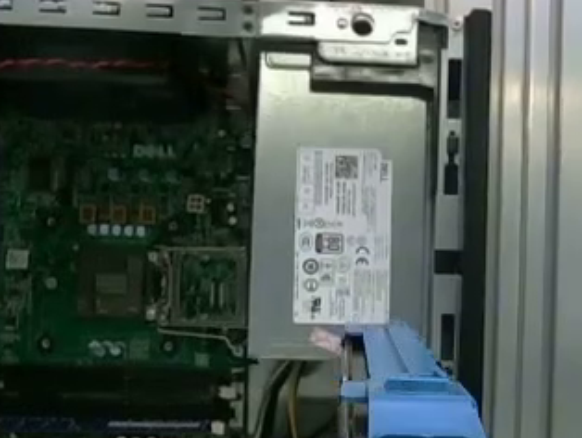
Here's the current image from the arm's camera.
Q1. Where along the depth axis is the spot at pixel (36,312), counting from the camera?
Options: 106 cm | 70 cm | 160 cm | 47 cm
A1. 47 cm

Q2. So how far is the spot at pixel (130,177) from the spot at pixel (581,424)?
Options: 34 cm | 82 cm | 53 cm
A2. 34 cm

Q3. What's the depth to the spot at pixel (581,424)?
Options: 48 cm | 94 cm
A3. 48 cm

